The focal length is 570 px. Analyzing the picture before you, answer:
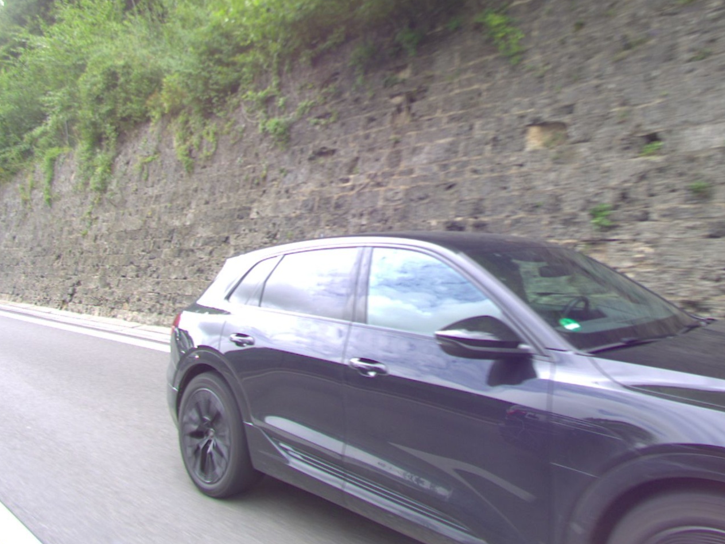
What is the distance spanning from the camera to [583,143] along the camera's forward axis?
20.0 ft

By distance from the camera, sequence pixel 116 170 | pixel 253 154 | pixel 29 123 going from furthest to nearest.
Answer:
pixel 29 123
pixel 116 170
pixel 253 154

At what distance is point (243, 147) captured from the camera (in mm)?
11307

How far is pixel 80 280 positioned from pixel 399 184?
1170cm

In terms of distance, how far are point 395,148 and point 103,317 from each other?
31.3 ft

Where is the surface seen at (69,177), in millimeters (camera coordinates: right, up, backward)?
(-9411, 2986, -19127)

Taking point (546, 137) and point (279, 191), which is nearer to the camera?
point (546, 137)

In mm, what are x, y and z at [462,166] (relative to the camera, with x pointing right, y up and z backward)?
(1289, 1315, -7223)

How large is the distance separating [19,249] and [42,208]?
6.74 feet

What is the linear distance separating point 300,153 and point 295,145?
269 mm

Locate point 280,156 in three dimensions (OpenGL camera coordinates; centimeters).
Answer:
(-143, 201, -1030)

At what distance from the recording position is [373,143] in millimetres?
8503

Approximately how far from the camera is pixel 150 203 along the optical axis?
1384 cm

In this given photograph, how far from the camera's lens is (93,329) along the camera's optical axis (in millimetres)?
12912

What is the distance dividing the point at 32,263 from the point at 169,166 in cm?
930

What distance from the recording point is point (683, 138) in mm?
5326

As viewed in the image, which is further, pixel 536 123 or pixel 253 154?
pixel 253 154

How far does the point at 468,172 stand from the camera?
7197 mm

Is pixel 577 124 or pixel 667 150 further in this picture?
pixel 577 124

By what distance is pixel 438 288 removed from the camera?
4.27 metres

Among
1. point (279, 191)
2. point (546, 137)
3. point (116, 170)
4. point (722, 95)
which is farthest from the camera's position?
point (116, 170)

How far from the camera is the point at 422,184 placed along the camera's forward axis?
25.1 feet

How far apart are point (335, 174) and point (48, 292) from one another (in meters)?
12.8
